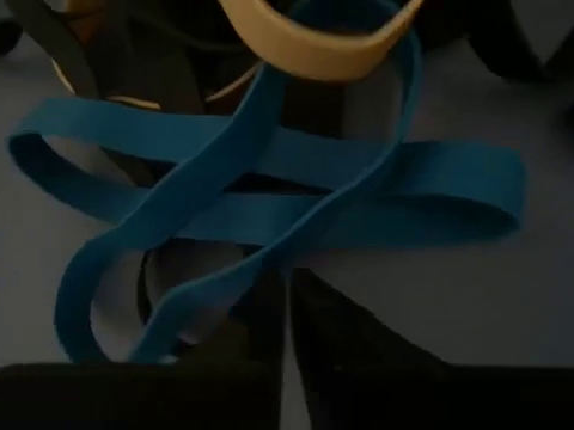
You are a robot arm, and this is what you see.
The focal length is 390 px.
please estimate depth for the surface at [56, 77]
Roughly 141 millimetres

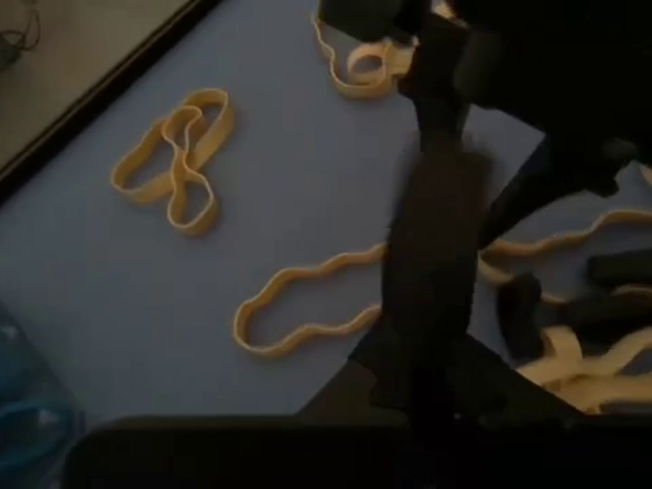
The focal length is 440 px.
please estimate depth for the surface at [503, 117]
Roughly 366 millimetres

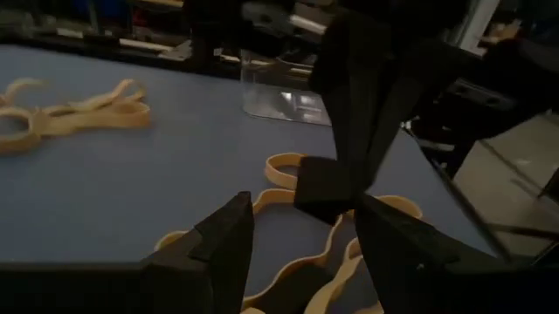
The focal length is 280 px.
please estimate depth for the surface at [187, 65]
Roughly 534 millimetres

